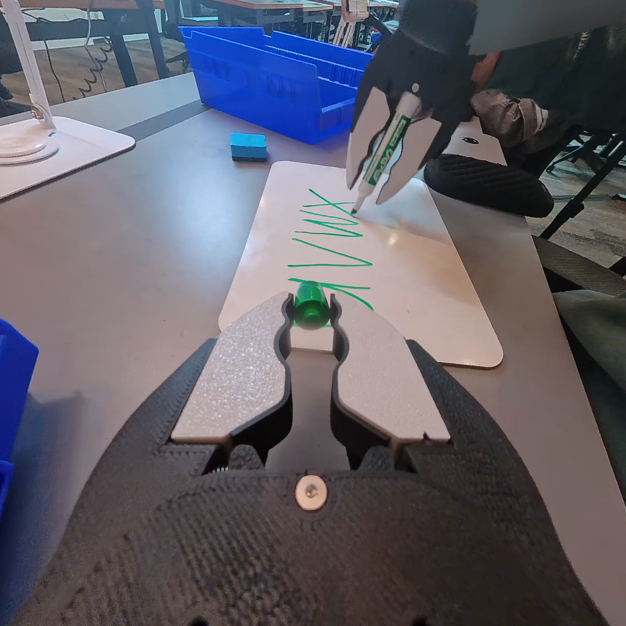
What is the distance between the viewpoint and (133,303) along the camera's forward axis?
0.207m

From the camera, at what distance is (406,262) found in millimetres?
274

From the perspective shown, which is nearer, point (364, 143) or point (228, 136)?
point (364, 143)

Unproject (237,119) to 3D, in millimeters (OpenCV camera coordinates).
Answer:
(-141, -358, 487)

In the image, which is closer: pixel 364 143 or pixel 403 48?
pixel 403 48

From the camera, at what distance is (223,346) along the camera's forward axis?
9.1cm

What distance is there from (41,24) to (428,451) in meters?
2.190

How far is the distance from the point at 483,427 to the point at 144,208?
346 millimetres

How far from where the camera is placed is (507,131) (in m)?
0.717

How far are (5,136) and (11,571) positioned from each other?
0.463 m

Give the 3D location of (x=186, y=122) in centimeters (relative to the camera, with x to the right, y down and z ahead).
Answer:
(-21.7, -32.9, 45.2)

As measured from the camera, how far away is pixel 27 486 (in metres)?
0.131

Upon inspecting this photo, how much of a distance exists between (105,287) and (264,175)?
0.246 meters

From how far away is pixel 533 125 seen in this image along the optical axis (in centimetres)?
71.7

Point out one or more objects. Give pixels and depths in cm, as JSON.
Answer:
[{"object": "green marker cap", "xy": [310, 306], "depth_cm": 12.5}, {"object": "black chair armrest", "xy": [487, 189], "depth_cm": 36.6}, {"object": "blue eraser", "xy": [248, 145], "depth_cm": 37.0}, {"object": "white whiteboard", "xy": [406, 271], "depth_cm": 26.6}, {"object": "blue plastic bin", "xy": [271, 91], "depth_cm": 42.5}]

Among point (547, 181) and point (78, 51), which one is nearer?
point (547, 181)

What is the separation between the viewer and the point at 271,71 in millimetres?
402

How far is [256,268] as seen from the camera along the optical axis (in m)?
0.244
